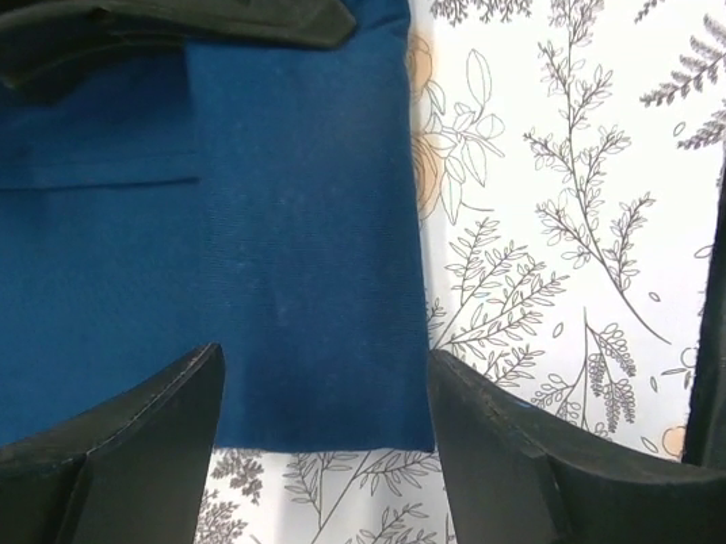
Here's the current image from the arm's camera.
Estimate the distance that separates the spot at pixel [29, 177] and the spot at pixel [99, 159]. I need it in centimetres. 3.3 cm
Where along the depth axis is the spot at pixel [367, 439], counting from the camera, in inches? I'd estimate 7.6 in.
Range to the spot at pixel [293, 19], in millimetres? 176 mm or so.
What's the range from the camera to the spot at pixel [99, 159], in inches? Roughly 8.1 in.
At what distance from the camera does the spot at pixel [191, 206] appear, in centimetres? It's about 20.6 cm away.
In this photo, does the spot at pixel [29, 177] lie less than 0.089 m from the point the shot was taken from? no
